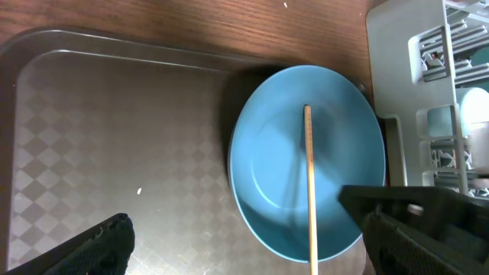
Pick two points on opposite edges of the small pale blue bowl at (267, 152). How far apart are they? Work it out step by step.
Actual size ≈ 20.3 cm
Edges: (268, 248), (343, 77)
Size in the image = √((343 − 268)² + (248 − 77)²) = 187 px
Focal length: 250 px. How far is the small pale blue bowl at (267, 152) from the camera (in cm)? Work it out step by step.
Depth = focal length × actual size / size in the image = 250 × 20.3 / 187 = 27.1 cm
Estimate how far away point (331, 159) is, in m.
0.322
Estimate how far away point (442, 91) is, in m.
0.293
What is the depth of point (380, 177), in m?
0.295
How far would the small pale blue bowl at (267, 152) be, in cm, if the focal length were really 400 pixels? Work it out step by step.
Depth = focal length × actual size / size in the image = 400 × 20.3 / 187 = 43.4 cm
